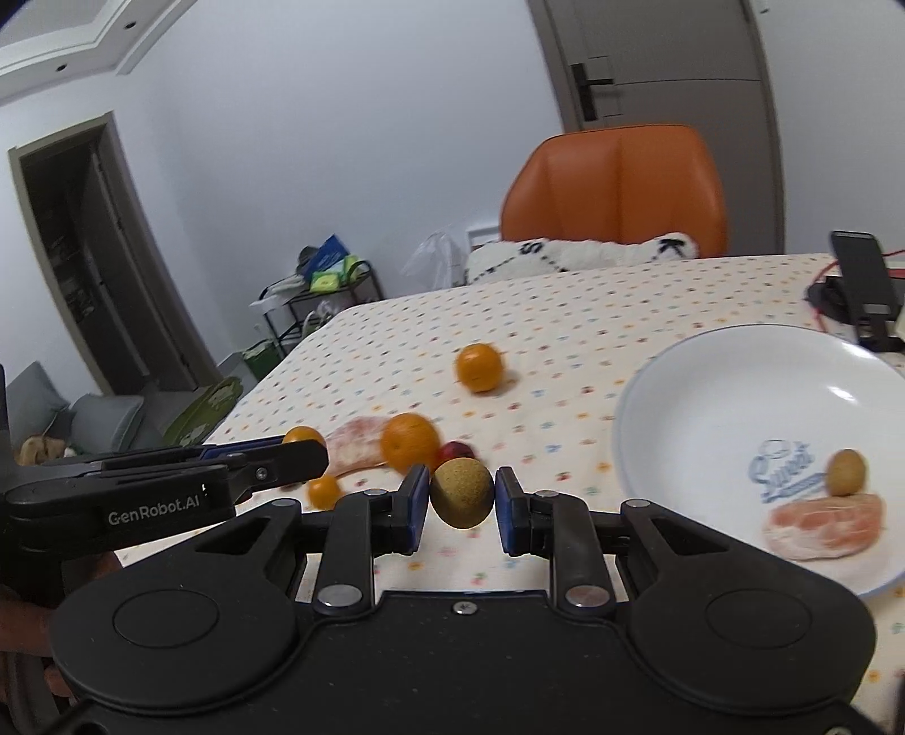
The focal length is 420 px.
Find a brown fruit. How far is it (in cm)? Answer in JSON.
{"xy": [463, 483], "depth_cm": 12.5}
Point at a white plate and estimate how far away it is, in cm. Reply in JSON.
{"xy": [787, 396], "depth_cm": 21.6}
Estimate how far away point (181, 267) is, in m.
2.24
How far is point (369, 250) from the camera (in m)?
1.94
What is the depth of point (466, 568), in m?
0.21
